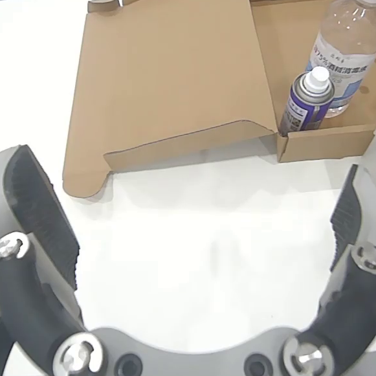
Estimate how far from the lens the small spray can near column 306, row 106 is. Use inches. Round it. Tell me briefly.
Measured from the camera, the small spray can near column 306, row 106 is 12 inches away.
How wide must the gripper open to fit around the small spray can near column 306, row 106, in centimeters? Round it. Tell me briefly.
The small spray can near column 306, row 106 has a width of 4 centimeters.
